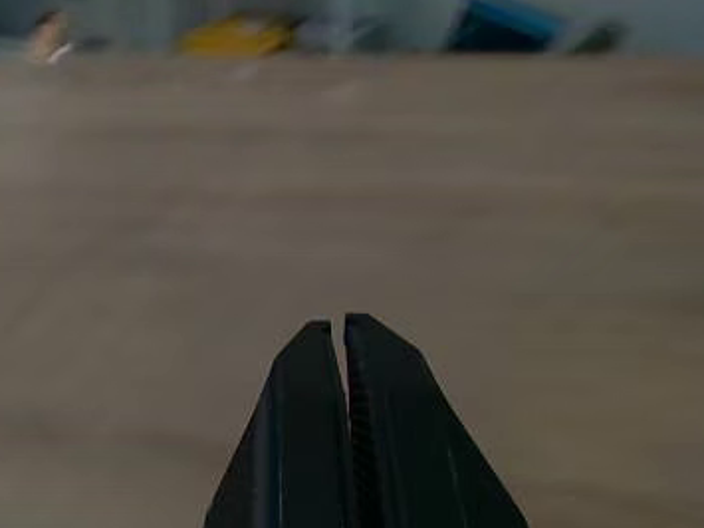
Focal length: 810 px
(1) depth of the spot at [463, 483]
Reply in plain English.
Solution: Roughly 0.078m from the viewpoint.
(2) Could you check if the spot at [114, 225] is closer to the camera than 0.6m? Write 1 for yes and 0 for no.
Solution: 1
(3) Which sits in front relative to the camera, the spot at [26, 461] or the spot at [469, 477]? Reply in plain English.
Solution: The spot at [469, 477], it seems.
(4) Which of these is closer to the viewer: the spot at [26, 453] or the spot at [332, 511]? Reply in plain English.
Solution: The nearer one is the spot at [332, 511].
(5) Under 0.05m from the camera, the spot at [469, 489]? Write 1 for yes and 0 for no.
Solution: 0
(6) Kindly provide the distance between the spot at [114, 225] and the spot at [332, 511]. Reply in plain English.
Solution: Roughly 0.359m.
